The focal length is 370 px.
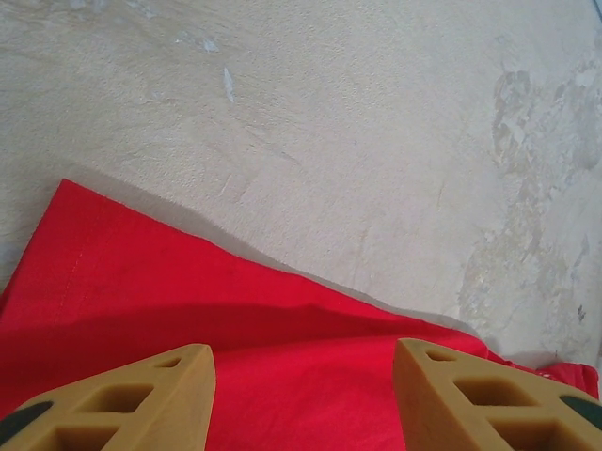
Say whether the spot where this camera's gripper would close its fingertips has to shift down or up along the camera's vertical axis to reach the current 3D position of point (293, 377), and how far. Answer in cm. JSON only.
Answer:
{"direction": "down", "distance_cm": 4.4}

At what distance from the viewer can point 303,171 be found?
18.3cm

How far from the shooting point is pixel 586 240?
0.43m

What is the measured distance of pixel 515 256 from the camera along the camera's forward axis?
0.33 metres

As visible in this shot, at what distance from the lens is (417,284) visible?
0.25 meters

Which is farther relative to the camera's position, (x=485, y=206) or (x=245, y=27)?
(x=485, y=206)

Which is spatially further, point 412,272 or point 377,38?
point 412,272

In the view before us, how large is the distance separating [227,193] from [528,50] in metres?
0.28

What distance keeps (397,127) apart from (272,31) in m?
0.09

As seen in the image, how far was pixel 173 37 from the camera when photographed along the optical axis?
139mm

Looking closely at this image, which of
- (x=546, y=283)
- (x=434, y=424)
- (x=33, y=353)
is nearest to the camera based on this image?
(x=434, y=424)

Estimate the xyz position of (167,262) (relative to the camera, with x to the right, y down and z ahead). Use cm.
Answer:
(-5.1, 1.6, 14.5)

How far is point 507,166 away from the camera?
0.984ft

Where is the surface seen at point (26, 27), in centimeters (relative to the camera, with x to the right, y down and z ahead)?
(-8.5, -6.2, 11.4)

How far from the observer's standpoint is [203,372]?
0.09 metres

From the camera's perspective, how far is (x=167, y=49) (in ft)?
0.46

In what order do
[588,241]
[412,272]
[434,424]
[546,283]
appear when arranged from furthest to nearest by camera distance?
[588,241] → [546,283] → [412,272] → [434,424]

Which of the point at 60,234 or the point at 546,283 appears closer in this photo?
the point at 60,234

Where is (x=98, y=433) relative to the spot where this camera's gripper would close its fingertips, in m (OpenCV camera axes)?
(-0.033, 0.000, -0.035)

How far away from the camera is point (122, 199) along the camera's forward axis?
13.8cm

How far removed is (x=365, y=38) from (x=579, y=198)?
356 millimetres

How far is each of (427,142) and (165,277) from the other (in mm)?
179

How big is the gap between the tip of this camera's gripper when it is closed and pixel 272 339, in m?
0.09

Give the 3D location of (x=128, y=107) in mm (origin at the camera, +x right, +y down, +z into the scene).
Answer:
(-62, -43, 134)

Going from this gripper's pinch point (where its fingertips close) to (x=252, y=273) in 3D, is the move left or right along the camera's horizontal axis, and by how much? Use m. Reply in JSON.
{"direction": "left", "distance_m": 0.021}

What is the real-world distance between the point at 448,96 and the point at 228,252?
7.12 inches

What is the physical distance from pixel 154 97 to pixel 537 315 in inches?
16.48
